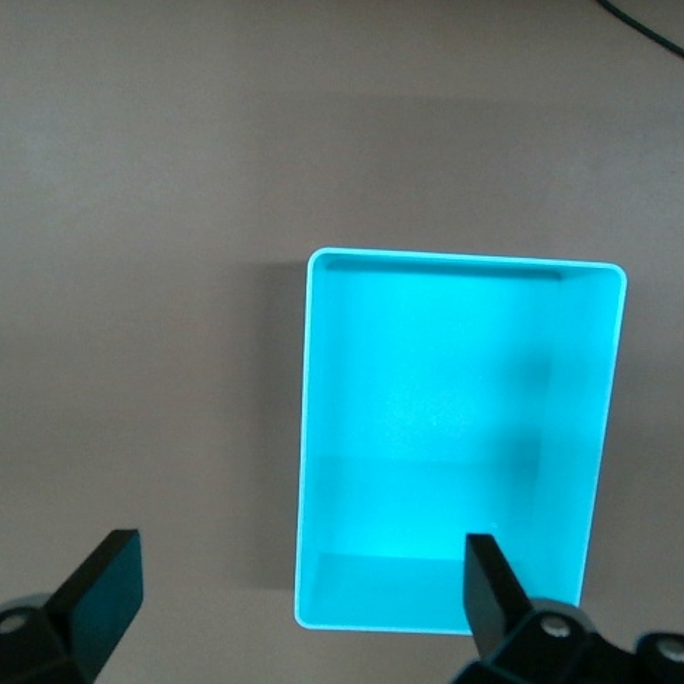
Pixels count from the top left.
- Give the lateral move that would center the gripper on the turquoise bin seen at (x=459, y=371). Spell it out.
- right: one hundred twenty-two millimetres
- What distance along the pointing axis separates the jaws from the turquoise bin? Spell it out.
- three hundred fifty-three millimetres
